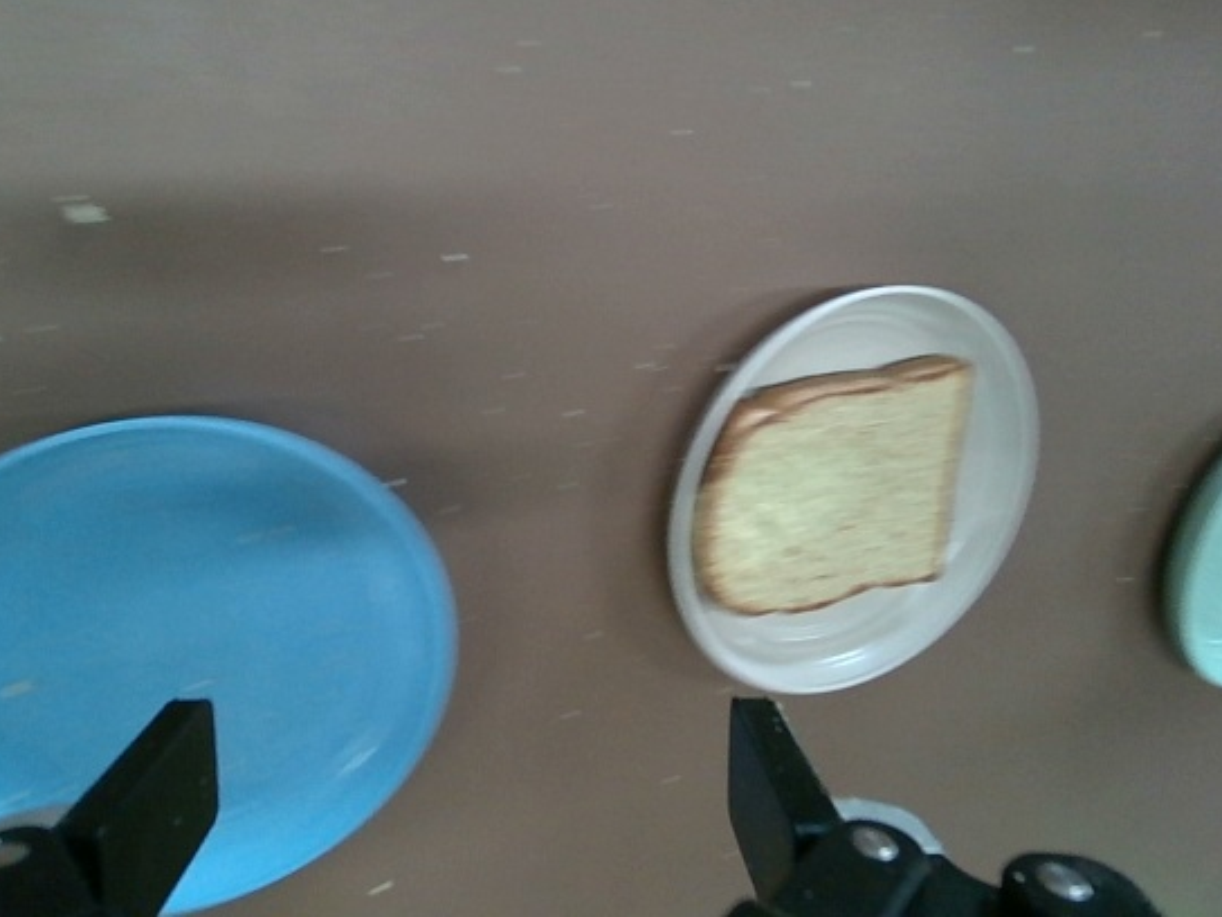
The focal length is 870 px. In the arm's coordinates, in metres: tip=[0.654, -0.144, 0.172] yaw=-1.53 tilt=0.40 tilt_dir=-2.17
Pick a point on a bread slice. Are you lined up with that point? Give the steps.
Bread slice: at (825, 495)
Spot straight below the gripper: (349, 413)
Error right in the image ≈ 0.208 m
Error up in the image ≈ -0.064 m
Image right, in the arm's axes = (cos(yaw), sin(yaw)) = (cos(-1.53), sin(-1.53)) = (0.041, -0.999)
Image up, in the arm's axes = (-sin(yaw), cos(yaw)) = (0.999, 0.041)
Move = error right × image right + error up × image up = 0.208 × (0.041, -0.999) + (-0.064) × (0.999, 0.041) = (-0.055, -0.210) m
New position = tip + move = (0.654, -0.144) + (-0.055, -0.210) = (0.599, -0.354) m
Distance to move = √((-0.055)² + (-0.210)²) = 0.217 m
Lined up (within 0.02 m)? 0.217 ≥ 0.02, so no
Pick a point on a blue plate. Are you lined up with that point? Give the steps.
Blue plate: at (111, 569)
Spot straight below the gripper: (349, 413)
Error right in the image ≈ -0.088 m
Error up in the image ≈ -0.043 m
Image right, in the arm's axes = (cos(yaw), sin(yaw)) = (cos(-1.53), sin(-1.53)) = (0.041, -0.999)
Image up, in the arm's axes = (-sin(yaw), cos(yaw)) = (0.999, 0.041)
Move = error right × image right + error up × image up = -0.088 × (0.041, -0.999) + (-0.043) × (0.999, 0.041) = (-0.047, 0.086) m
New position = tip + move = (0.654, -0.144) + (-0.047, 0.086) = (0.607, -0.058) m
Distance to move = √((-0.047)² + 0.086²) = 0.098 m
Lined up (within 0.02 m)? 0.098 ≥ 0.02, so no
